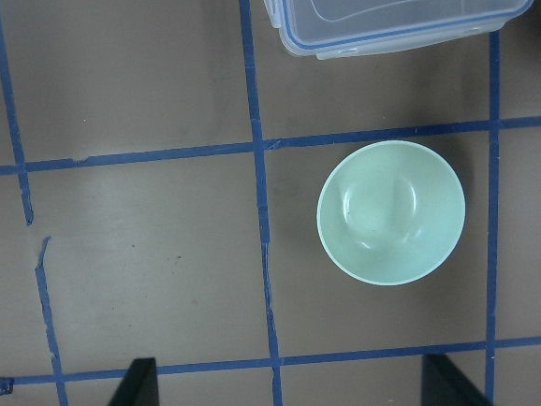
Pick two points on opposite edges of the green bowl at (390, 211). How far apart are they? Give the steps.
Real size ≈ 13.6 cm
Edges: (337, 266), (444, 160)
Size in the image = √((444 - 337)² + (266 - 160)²) = 151 px
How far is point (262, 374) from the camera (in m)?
0.491
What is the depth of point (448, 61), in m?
0.427
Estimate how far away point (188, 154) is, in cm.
44.7
